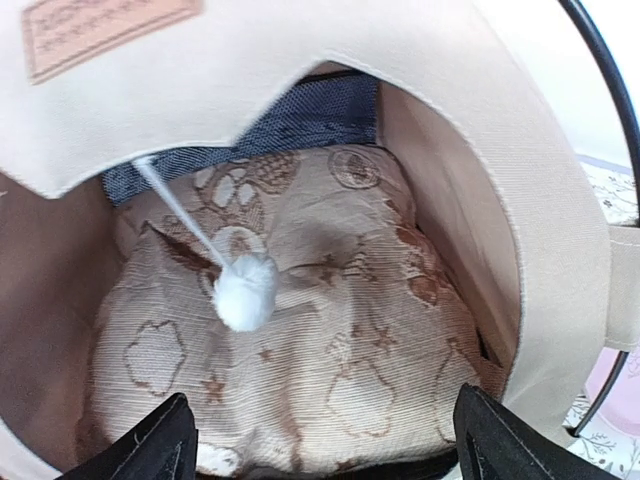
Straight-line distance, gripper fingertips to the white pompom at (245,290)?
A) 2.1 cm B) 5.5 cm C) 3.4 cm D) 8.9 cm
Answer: D
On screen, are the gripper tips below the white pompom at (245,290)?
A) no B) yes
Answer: B
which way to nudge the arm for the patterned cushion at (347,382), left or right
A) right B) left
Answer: A
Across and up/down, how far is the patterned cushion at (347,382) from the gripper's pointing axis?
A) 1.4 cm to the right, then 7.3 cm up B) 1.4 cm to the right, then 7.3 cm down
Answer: B
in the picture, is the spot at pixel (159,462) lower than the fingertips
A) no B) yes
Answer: B
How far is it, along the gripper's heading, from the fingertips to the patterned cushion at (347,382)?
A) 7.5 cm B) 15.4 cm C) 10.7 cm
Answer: A
